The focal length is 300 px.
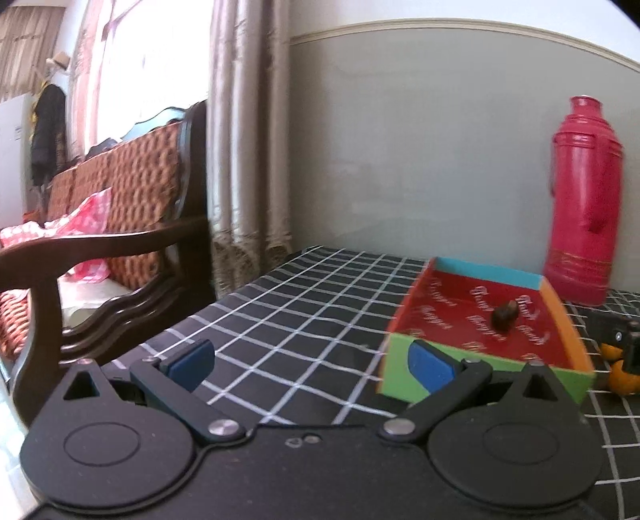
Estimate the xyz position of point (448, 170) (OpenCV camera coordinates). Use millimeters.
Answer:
(276, -207, 546)

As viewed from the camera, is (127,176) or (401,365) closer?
(401,365)

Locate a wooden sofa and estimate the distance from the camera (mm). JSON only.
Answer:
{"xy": [143, 193], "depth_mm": 727}

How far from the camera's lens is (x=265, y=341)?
0.299m

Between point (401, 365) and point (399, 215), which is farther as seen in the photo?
point (399, 215)

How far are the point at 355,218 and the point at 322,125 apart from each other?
236 millimetres

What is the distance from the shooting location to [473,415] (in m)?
0.059

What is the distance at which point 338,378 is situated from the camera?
243mm

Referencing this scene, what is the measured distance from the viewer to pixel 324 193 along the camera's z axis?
683 millimetres

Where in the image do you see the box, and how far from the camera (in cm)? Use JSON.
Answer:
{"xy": [467, 320], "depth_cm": 33.1}

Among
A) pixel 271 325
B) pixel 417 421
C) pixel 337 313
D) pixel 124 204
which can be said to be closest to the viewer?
pixel 417 421

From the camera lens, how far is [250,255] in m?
0.630

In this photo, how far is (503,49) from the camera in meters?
0.402

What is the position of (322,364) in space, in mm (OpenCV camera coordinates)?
(7, 85, 261)

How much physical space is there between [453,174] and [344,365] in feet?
1.564

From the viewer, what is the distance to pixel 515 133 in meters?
0.455

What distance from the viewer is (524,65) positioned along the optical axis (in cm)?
39.2

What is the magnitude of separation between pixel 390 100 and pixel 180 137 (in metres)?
0.527

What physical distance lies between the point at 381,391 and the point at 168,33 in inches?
58.05
